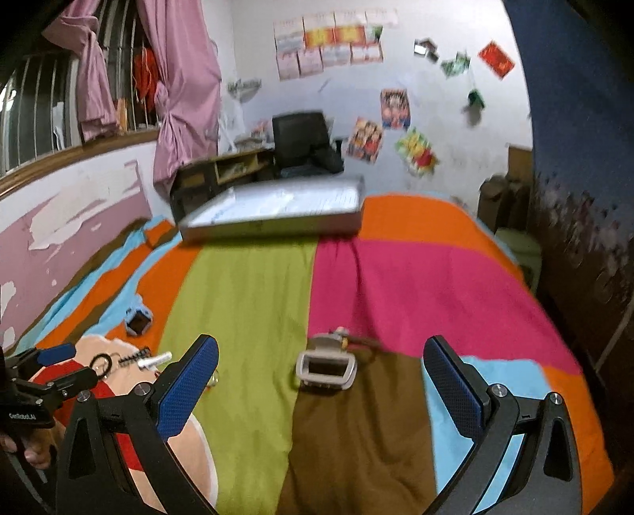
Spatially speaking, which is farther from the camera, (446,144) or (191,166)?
(446,144)

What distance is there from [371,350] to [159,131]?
1569mm

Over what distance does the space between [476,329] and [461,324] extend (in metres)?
0.022

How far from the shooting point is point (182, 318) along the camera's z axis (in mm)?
310

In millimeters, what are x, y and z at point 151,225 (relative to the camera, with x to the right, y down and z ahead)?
(-788, -199, 943)

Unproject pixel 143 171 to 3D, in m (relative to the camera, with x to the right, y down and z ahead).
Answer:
(-0.959, -0.523, 0.999)

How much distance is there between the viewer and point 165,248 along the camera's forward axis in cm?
58.5

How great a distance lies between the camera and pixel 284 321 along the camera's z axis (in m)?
0.308

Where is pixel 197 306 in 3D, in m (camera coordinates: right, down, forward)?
(-0.179, 0.057, 0.325)

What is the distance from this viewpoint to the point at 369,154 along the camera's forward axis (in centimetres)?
195.9

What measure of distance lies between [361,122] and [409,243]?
194.5cm

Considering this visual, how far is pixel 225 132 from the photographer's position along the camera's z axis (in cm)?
154.4

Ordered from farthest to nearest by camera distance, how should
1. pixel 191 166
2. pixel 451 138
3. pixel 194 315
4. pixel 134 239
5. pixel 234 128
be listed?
pixel 234 128
pixel 451 138
pixel 191 166
pixel 134 239
pixel 194 315

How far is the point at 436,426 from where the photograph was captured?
0.172 m

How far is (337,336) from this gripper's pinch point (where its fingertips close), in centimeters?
12.5

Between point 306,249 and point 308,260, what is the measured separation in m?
0.023

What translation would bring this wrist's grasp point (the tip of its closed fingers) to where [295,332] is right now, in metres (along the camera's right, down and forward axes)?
(-0.030, 0.045, 0.168)

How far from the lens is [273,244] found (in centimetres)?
38.4

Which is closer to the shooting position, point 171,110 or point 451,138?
point 171,110

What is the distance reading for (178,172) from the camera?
43.80 inches

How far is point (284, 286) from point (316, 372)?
131 mm

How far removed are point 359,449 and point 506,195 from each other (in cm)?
129.9

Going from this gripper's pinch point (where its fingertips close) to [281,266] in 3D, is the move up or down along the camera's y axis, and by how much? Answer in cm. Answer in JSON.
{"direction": "up", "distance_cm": 3.8}

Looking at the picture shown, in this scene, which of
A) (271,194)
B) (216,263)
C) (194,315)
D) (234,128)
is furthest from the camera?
(234,128)

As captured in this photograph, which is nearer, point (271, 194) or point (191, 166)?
point (271, 194)

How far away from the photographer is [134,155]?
3.010 feet

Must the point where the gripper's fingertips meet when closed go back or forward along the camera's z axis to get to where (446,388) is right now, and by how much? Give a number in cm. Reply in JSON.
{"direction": "back", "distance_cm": 5.1}
